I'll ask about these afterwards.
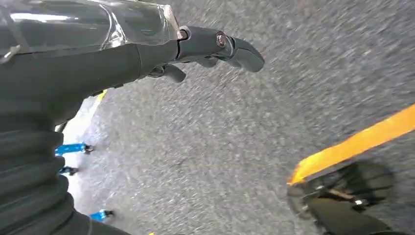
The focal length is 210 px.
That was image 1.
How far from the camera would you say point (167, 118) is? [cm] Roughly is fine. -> approximately 55 cm
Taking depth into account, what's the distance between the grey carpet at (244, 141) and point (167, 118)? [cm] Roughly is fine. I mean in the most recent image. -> approximately 22 cm
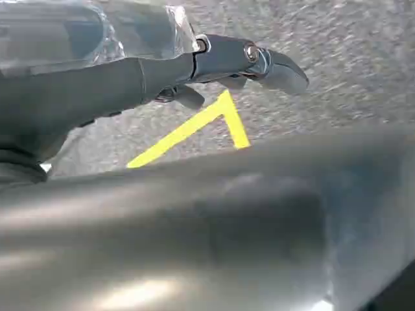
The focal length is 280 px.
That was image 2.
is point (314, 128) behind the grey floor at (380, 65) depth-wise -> yes
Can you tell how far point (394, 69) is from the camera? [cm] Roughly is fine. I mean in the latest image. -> approximately 33 cm
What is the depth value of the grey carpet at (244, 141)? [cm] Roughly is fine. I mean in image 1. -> approximately 45 cm
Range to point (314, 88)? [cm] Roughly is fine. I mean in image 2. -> approximately 39 cm
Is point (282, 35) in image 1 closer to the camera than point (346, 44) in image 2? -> no
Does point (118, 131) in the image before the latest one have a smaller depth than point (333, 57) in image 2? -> no
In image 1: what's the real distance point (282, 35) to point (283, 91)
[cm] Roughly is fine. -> approximately 11 cm
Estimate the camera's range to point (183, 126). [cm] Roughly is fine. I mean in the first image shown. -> approximately 53 cm
